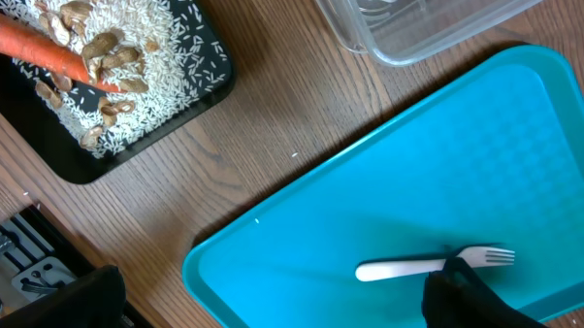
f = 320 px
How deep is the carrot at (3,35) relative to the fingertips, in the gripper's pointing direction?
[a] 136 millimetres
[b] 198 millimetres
b
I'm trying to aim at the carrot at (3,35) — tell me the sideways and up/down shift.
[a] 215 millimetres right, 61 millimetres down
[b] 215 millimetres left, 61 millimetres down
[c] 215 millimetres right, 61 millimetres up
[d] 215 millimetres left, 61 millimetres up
d
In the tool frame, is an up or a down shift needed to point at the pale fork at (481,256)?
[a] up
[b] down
b
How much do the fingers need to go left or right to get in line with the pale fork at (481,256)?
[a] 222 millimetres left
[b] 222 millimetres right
b
